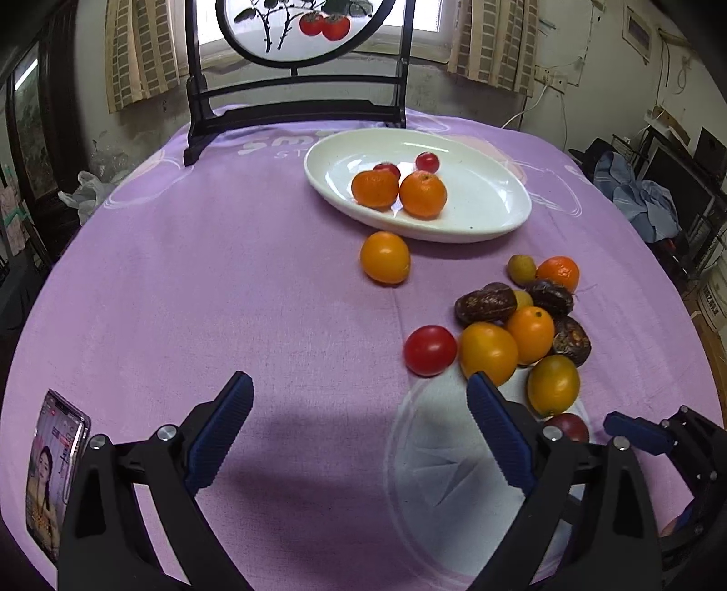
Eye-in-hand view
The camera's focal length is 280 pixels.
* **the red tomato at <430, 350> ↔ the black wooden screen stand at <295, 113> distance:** 43.0 cm
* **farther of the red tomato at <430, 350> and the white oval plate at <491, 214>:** the white oval plate
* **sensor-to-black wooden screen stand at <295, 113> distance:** 37.9 cm
